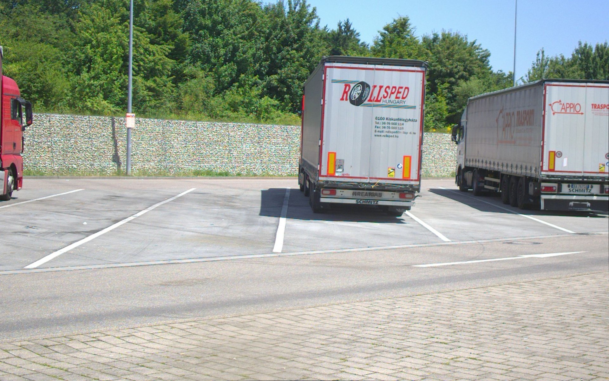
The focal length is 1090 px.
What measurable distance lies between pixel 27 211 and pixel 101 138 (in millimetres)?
22260

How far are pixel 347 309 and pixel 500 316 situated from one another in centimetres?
143

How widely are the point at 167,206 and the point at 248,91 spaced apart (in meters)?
28.5

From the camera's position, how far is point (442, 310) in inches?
414

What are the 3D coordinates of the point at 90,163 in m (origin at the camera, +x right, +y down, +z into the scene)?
(-9.17, -1.01, 46.96)

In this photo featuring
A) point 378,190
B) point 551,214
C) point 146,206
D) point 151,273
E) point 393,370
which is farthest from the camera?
point 551,214

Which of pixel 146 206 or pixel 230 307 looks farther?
pixel 146 206

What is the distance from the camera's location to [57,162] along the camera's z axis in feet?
150

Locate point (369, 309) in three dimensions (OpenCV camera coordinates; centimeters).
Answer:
(63, 114, 1020)

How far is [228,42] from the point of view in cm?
5680

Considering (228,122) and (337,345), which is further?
(228,122)

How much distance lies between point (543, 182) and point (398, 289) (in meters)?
21.2

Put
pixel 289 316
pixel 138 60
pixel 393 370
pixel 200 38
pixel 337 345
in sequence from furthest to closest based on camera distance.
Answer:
1. pixel 200 38
2. pixel 138 60
3. pixel 289 316
4. pixel 337 345
5. pixel 393 370

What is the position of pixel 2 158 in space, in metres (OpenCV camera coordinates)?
(-7.62, -0.70, 27.57)

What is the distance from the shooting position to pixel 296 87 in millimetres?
59685

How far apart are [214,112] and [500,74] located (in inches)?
1014

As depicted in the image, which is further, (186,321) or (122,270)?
(122,270)

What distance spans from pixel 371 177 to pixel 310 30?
35.6m

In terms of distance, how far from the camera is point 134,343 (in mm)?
8155

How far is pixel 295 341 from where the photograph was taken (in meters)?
8.51

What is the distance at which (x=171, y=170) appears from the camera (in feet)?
163

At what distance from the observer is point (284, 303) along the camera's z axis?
1163 cm

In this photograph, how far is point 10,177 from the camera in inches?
1126
